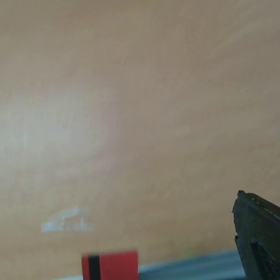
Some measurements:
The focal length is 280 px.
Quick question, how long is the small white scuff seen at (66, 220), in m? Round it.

I'd put the small white scuff seen at (66, 220) at 0.03 m.

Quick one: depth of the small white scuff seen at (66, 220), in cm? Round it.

24 cm, roughly.

